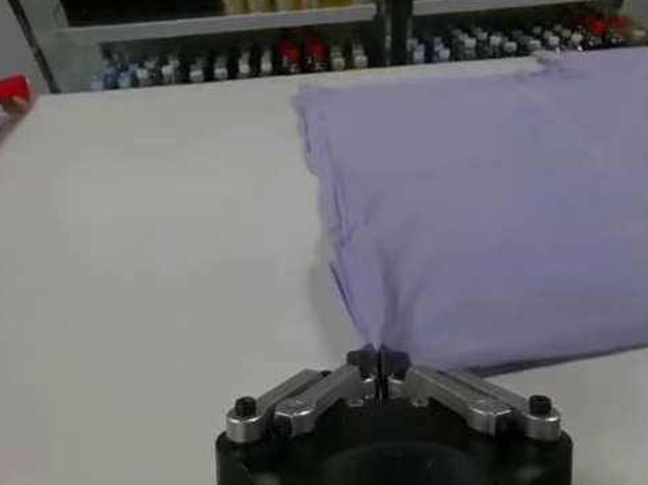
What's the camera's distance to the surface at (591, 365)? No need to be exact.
242 mm

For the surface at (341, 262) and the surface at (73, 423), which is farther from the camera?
the surface at (341, 262)

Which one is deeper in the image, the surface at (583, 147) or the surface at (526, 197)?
the surface at (583, 147)

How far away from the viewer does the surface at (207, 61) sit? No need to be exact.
1510 mm

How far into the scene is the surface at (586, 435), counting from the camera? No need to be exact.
211 mm

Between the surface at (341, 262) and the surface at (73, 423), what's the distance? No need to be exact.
185 mm

